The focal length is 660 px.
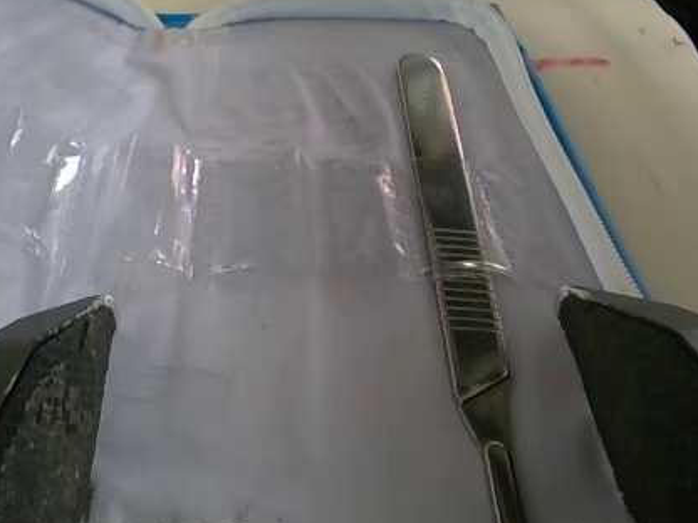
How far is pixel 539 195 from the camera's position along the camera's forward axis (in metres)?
0.124

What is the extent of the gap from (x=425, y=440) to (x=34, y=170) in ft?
0.257

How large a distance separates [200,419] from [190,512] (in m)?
0.013

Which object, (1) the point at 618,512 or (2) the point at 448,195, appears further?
(2) the point at 448,195

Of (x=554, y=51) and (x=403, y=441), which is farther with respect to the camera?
(x=554, y=51)

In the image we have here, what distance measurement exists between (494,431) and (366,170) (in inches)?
2.08

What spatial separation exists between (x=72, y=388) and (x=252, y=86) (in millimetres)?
78

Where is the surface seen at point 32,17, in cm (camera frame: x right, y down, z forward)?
(-6.9, -5.4, 13.7)

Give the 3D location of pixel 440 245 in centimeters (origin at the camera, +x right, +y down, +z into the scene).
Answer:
(1.5, -0.3, 11.4)

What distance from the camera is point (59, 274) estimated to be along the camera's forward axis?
0.331 ft

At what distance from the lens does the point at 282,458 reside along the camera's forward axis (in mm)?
88

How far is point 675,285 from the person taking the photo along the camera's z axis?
115 millimetres

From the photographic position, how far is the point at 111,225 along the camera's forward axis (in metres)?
0.108

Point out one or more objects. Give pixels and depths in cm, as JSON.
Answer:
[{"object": "slim scalpel handle", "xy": [463, 334], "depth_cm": 10.3}]

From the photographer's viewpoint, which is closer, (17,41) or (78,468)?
(78,468)

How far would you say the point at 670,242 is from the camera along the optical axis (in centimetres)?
12.2

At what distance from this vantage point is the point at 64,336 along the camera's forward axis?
78 millimetres

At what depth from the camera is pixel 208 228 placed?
0.364 ft
